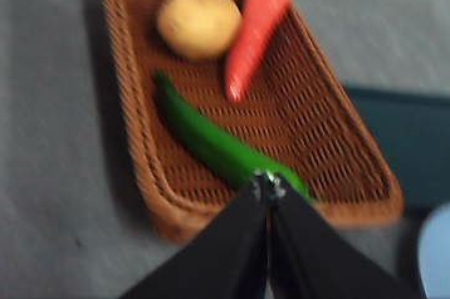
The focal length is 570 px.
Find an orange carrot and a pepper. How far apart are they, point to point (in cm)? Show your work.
Orange carrot: at (257, 30), depth ≈ 51.6 cm
Pepper: at (215, 135), depth ≈ 41.2 cm
Gap across the image ≈ 8.9 cm
Depth gap = 51.6 - 41.2 = 10.4 cm
Distance = √(gap across the image² + depth gap²) = √(8.9² + 10.4²) = 13.7 cm
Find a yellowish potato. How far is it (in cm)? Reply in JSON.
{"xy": [197, 20], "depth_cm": 47.2}
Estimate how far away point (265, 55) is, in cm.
55.2
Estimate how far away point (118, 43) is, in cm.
41.0
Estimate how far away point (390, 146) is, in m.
0.56
